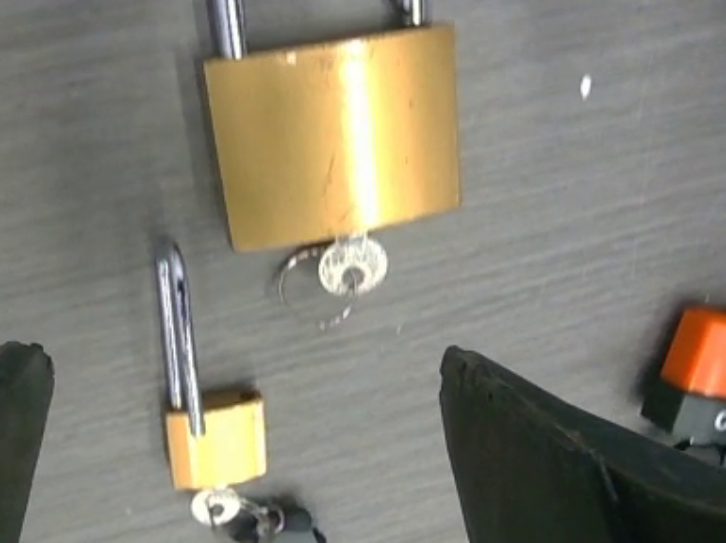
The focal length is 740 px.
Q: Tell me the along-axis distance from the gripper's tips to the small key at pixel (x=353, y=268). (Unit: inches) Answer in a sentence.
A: To be level with the small key at pixel (x=353, y=268), the gripper must still advance 2.1 inches.
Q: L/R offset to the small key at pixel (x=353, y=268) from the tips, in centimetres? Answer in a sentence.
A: The side offset from the fingertips to the small key at pixel (x=353, y=268) works out to 3.0 centimetres right.
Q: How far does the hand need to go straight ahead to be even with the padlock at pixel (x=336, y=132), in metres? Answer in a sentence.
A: Counting only the direction the gripper points, the padlock at pixel (x=336, y=132) is ahead of the jaw tips by 0.066 metres.
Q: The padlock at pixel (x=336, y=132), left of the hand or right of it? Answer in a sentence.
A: To grasp the padlock at pixel (x=336, y=132), the jaws have to slide right.
